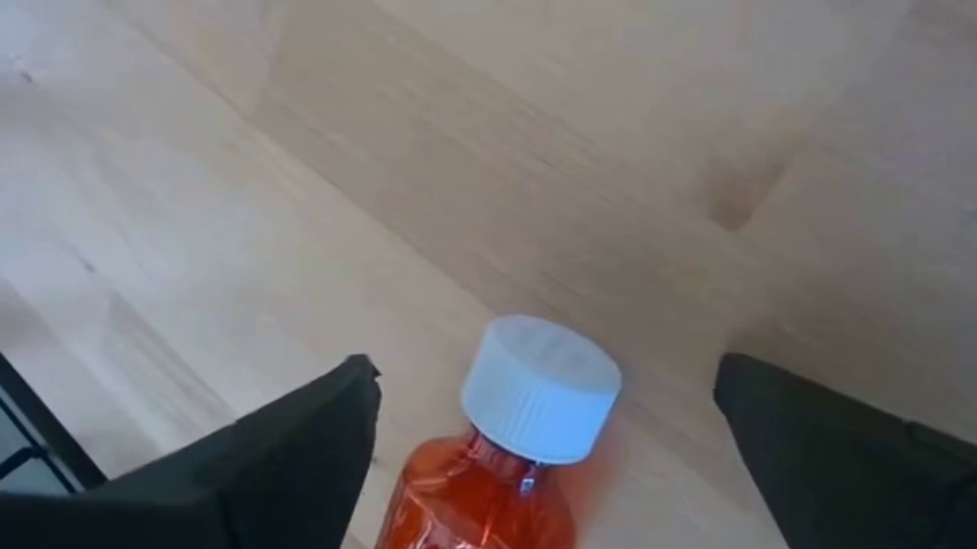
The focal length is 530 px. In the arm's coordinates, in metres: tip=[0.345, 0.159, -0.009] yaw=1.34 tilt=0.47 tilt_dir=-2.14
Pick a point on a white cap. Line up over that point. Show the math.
White cap: at (541, 387)
Where the gripper would land: (569, 379)
Offset right in the image ≈ 0.001 m
Offset up in the image ≈ 0.004 m
Image right, in the arm's axes = (cos(yaw), sin(yaw)) = (cos(1.34), sin(1.34)) = (0.229, 0.973)
Image up, in the arm's axes = (-sin(yaw), cos(yaw)) = (-0.973, 0.229)
Move = offset right × image right + offset up × image up = 0.001 × (0.229, 0.973) + 0.004 × (-0.973, 0.229) = (-0.004, 0.002) m
New position = tip + move = (0.345, 0.159) + (-0.004, 0.002) = (0.341, 0.161) m
Distance to move = √((-0.004)² + 0.002²) = 0.004 m
Already lined up (within 0.02 m)? 0.004 < 0.02, so yes
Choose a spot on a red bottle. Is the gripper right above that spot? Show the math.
Red bottle: at (477, 528)
Where the gripper would land: (569, 379)
Offset right in the image ≈ -0.010 m
Offset up in the image ≈ -0.024 m
Image right, in the arm's axes = (cos(yaw), sin(yaw)) = (cos(1.34), sin(1.34)) = (0.229, 0.973)
Image up, in the arm's axes = (-sin(yaw), cos(yaw)) = (-0.973, 0.229)
Move = offset right × image right + offset up × image up = -0.010 × (0.229, 0.973) + (-0.024) × (-0.973, 0.229) = (0.021, -0.015) m
New position = tip + move = (0.345, 0.159) + (0.021, -0.015) = (0.366, 0.144) m
Distance to move = √(0.021² + (-0.015)²) = 0.026 m
Lined up (within 0.02 m)? 0.026 ≥ 0.02, so no
